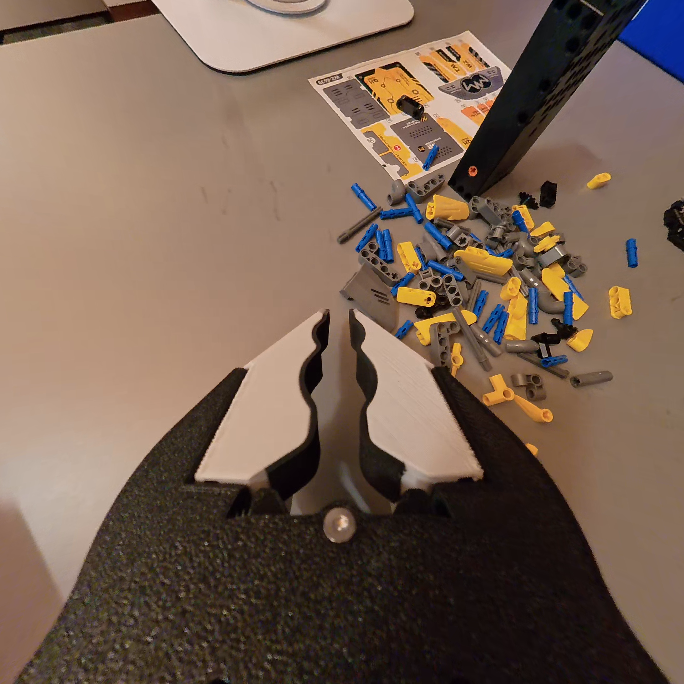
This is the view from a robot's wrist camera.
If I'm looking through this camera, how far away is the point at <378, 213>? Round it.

Approx. 8 in

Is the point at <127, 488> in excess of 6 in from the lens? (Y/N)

N

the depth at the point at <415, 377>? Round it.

Approx. 4 in

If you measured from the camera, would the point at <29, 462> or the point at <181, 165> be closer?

The point at <29, 462>

